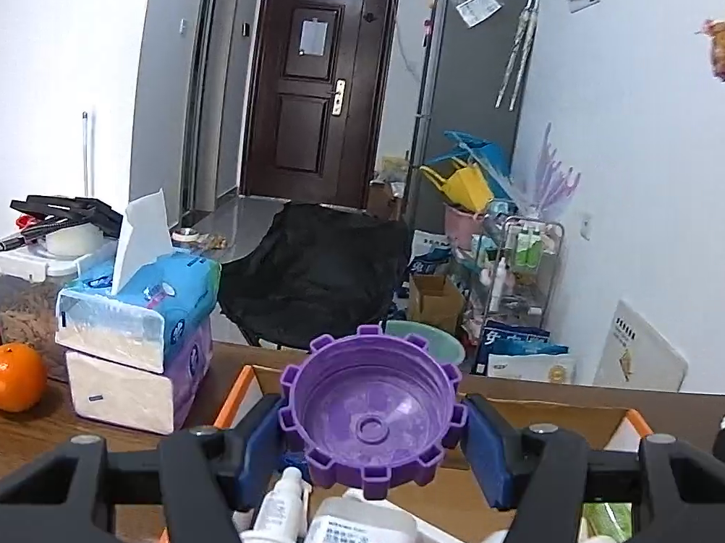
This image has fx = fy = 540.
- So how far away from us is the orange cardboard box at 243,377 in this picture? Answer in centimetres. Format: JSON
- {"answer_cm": 39.5}
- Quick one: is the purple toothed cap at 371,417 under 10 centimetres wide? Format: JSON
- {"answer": true}
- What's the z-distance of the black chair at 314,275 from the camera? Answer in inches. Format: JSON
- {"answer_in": 68.4}
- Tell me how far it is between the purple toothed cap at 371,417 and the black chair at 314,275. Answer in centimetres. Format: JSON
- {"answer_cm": 159.5}
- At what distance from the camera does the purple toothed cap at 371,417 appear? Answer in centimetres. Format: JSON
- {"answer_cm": 15.6}
